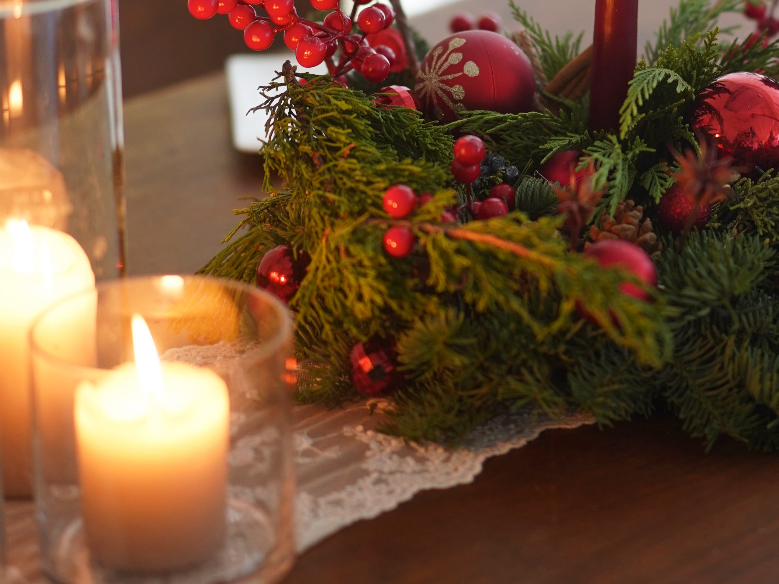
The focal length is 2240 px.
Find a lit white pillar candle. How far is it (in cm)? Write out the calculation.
Pixel: (153, 460)
Opposite edges: (144, 320), (153, 568)
Size in the image = sqrt((153 - 144)^2 + (568 - 320)^2) = 248 px
Actual size: about 9.3 cm
Distance = focal length * actual size / size in the image = 2240 * 9.3 / 248 = 84.0 cm
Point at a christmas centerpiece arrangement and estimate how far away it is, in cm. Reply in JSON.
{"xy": [599, 172], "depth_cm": 96.7}
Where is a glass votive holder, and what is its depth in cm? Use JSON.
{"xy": [165, 443], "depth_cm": 83.3}
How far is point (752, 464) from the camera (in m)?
0.96
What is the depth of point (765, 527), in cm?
91.8
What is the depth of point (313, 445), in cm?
95.8
